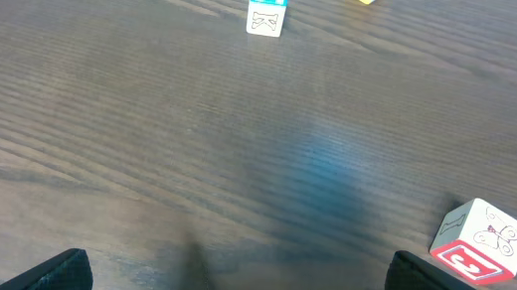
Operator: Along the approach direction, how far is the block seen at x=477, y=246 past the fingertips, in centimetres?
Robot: Around 5 centimetres forward.
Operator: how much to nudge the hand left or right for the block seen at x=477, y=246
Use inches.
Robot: Roughly 5 inches to the right.
